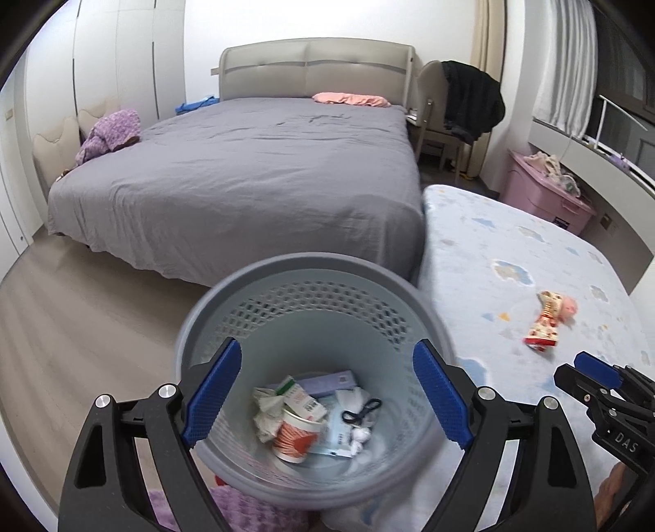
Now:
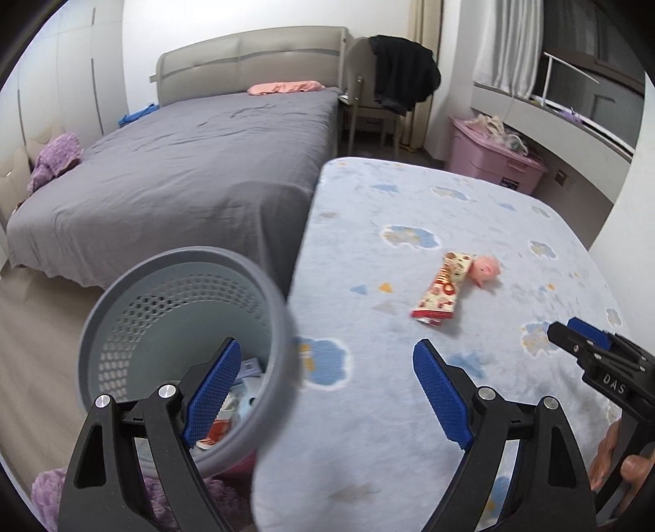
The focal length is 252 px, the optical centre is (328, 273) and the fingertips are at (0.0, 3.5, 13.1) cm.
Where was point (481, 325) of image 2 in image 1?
[565, 354]
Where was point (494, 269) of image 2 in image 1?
[575, 309]
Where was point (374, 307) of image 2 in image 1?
[500, 333]
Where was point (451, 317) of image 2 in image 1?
[553, 345]
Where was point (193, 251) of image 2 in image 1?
[332, 259]
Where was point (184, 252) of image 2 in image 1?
[320, 258]
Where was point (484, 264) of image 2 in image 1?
[569, 303]
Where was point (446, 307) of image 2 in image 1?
[553, 337]
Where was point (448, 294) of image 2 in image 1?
[552, 326]
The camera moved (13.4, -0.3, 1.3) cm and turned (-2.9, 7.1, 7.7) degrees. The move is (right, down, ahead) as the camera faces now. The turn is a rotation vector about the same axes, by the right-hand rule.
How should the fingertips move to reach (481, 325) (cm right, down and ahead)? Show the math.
In image 1: (565, 354)
Lens distortion: too large to triangulate
Depth ~ 24.4 cm
Right of the camera ~ 17.5 cm
Down from the camera ~ 5.8 cm
From the fingertips = (right, down, depth) - fingertips = (17.5, 5.8, 24.4) - (0.0, 3.5, 13.1) = (17.5, 2.3, 11.3) cm
If I closed now, would that point be between the fingertips? no
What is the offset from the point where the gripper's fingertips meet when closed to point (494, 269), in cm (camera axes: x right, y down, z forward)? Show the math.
In image 1: (575, 309)
Lens distortion: too large to triangulate
Depth ~ 27.1 cm
Right of the camera ~ 21.3 cm
Down from the camera ~ -0.5 cm
From the fingertips = (right, down, depth) - fingertips = (21.3, -0.5, 27.1) - (0.0, 3.5, 13.1) = (21.3, -4.0, 14.0) cm
If I closed now, would that point be between the fingertips? no
